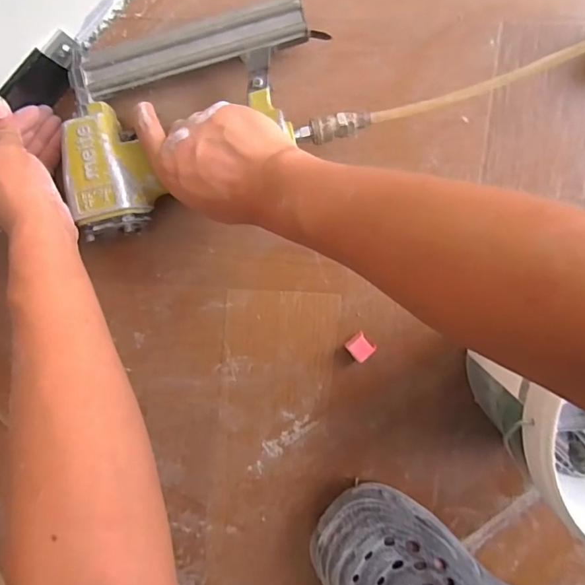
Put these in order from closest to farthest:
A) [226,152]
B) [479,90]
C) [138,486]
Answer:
[138,486] < [226,152] < [479,90]

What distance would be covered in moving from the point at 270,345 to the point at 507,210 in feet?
0.945

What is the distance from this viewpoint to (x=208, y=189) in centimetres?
35.2

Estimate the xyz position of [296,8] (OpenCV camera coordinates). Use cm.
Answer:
(0.3, -23.8, 38.2)

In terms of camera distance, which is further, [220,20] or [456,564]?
[456,564]

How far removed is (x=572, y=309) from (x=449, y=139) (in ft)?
0.937

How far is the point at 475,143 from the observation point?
17.43 inches

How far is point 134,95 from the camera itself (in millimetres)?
407

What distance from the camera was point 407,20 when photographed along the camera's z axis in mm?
418

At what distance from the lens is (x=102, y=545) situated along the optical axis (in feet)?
0.850

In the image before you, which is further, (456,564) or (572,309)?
(456,564)

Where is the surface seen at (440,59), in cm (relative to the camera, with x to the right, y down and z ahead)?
(12.7, -20.6, 42.5)

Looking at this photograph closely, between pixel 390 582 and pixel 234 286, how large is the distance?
292 mm

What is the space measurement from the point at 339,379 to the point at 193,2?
379 mm

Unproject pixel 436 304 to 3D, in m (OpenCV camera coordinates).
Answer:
(0.070, 0.004, 0.254)

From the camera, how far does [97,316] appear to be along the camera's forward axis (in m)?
0.336

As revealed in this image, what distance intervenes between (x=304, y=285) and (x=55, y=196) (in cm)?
23.7

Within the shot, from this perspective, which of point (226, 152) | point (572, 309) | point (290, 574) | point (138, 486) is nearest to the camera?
point (572, 309)

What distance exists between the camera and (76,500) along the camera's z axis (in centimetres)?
26.4

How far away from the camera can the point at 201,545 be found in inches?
20.19

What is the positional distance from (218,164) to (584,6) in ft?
1.145

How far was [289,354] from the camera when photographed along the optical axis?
47.7cm

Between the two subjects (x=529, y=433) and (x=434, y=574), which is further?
(x=434, y=574)
